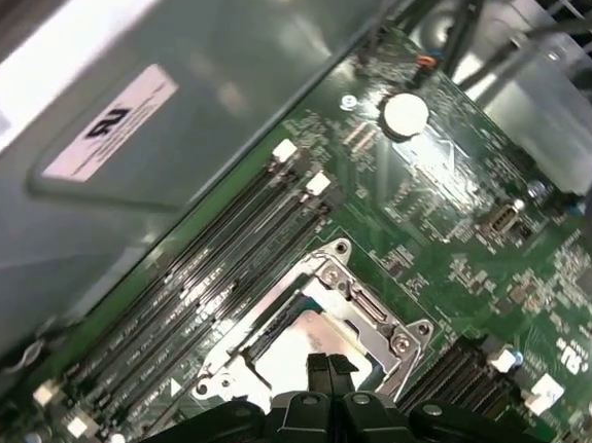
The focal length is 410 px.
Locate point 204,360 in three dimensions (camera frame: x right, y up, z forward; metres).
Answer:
(-0.043, -0.065, 0.193)

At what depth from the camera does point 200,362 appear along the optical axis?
7.62 inches

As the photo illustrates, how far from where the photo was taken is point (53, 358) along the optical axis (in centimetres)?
19.2

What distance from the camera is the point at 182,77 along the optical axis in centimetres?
9.1

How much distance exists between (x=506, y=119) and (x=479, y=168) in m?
0.037

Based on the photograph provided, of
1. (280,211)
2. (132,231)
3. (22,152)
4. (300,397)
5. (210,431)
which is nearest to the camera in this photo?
(22,152)

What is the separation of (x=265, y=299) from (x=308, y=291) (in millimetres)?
21

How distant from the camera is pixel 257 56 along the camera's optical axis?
0.377 ft

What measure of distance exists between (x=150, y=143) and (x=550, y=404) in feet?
0.709

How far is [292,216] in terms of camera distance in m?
0.192

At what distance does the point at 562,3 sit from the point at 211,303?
0.724 feet

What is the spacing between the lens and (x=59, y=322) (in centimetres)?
18.4

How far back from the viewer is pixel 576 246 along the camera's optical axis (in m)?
0.197

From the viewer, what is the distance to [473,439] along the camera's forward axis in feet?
0.316

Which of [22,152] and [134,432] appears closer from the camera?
[22,152]

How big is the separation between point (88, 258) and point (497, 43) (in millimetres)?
220

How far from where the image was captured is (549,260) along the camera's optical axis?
19.7cm

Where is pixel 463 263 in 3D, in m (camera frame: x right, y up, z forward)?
(0.081, -0.020, 0.196)

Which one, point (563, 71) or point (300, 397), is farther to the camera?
point (563, 71)

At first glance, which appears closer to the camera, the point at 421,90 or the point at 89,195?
the point at 89,195

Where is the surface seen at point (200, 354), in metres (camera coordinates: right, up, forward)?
(-0.045, -0.063, 0.194)

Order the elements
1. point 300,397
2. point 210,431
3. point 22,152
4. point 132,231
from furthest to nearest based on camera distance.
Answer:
1. point 132,231
2. point 300,397
3. point 210,431
4. point 22,152

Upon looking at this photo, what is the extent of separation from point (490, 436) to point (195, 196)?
0.468ft
